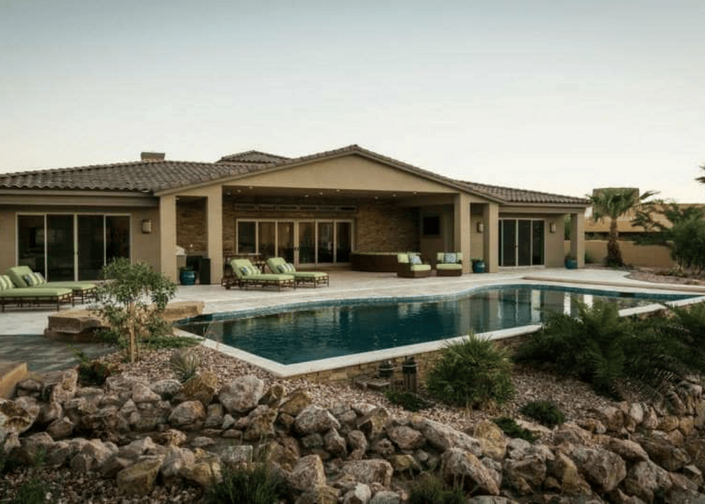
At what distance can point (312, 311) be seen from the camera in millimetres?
13633

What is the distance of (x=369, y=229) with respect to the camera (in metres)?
25.9

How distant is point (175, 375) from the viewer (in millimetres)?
6504

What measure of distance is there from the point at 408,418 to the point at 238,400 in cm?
163

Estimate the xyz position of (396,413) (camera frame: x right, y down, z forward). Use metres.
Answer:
(0.46, 1.70, 6.04)

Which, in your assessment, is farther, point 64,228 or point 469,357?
point 64,228

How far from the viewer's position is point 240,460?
4.43m

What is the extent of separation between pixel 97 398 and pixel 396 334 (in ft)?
20.2

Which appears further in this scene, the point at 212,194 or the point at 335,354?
the point at 212,194

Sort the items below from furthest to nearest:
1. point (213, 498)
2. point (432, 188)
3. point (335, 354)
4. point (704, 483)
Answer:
point (432, 188) → point (335, 354) → point (704, 483) → point (213, 498)

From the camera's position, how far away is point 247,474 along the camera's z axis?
160 inches

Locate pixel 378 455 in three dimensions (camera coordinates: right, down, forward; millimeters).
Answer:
(231, 1782, 5012)

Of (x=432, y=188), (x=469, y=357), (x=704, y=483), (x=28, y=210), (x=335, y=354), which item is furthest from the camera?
(x=432, y=188)

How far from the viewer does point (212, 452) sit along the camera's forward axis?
4.75 m

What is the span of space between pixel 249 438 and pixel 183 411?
2.31 ft

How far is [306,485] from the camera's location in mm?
4156

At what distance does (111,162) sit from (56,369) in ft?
90.3

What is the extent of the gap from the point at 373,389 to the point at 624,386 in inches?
136

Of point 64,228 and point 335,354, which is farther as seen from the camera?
point 64,228

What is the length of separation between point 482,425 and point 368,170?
625 inches

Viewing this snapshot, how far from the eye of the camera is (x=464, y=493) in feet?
14.4

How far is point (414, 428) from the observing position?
5.33 meters

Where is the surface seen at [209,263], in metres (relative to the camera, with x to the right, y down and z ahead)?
(-4.59, 0.36, 18.34)
